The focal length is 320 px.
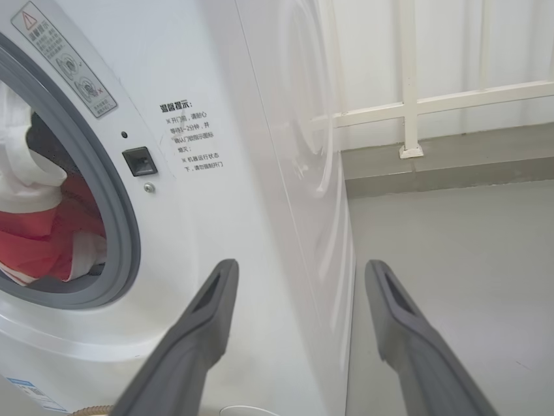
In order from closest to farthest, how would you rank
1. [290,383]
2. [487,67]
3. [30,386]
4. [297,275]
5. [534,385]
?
[297,275] < [290,383] < [534,385] < [30,386] < [487,67]

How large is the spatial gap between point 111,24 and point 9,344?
0.510 meters

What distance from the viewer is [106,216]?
295mm

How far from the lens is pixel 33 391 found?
0.557 metres

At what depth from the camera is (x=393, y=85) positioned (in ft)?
3.083

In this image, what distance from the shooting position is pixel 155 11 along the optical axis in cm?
17.8

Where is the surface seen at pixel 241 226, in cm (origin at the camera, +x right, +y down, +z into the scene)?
(-2.6, 1.4, 24.3)

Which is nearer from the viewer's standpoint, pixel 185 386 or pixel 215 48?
pixel 185 386

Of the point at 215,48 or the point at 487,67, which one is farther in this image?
the point at 487,67

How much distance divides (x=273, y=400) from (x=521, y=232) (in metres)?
0.684

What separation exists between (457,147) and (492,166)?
147 millimetres

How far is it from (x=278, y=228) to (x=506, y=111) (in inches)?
41.30

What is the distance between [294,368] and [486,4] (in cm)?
98.6

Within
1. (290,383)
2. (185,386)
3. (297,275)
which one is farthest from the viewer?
(290,383)

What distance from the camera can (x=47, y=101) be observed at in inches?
9.58

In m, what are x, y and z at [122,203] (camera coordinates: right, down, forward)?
(-0.138, -0.004, 0.288)

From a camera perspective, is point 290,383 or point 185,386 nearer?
point 185,386

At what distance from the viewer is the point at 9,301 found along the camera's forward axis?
16.95 inches

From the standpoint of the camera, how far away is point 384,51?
898 millimetres

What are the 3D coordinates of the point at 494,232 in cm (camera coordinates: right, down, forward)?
(51.9, 5.8, 72.6)

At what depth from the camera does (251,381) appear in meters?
0.362

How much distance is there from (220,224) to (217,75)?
0.108 m

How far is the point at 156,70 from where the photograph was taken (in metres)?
0.196
